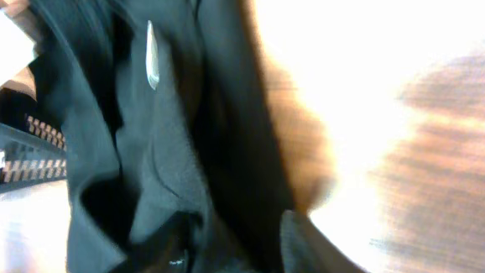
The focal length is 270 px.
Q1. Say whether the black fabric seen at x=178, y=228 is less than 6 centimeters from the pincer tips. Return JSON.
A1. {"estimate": true}

